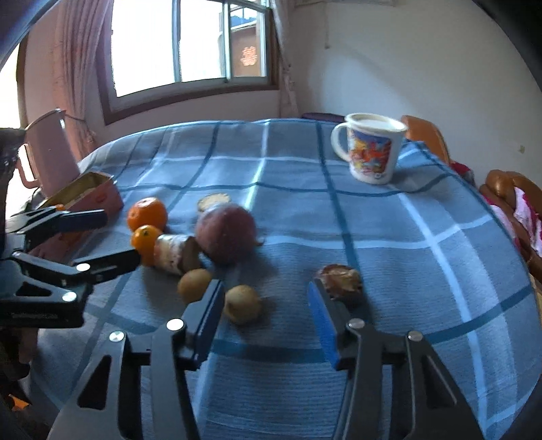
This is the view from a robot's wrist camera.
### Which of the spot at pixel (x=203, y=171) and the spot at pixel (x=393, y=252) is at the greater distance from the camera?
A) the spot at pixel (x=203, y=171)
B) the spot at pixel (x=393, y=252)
A

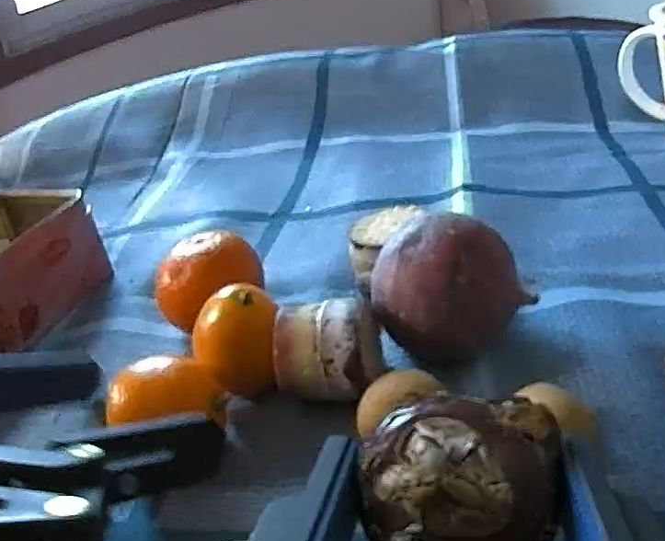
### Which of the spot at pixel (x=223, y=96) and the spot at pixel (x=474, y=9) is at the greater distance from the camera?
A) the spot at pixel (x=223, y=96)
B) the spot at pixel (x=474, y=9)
B

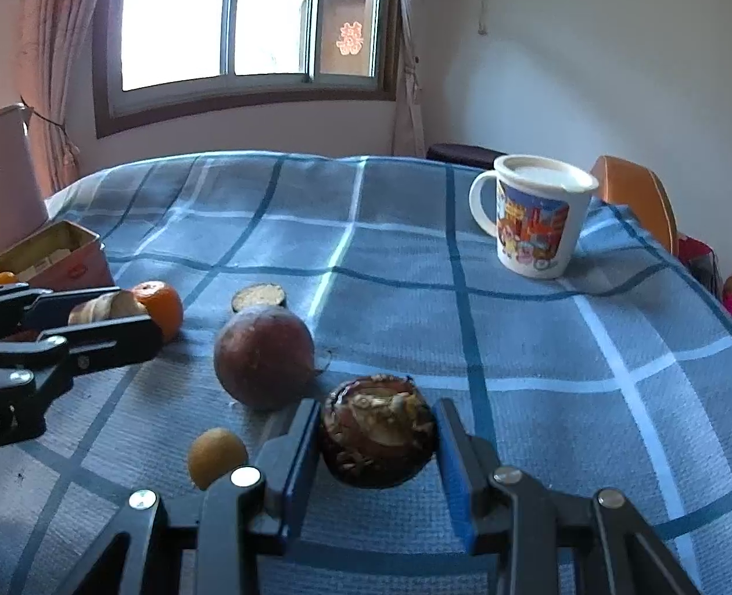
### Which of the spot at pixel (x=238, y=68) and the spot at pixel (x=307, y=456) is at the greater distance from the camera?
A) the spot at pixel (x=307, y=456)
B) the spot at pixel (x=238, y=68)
B

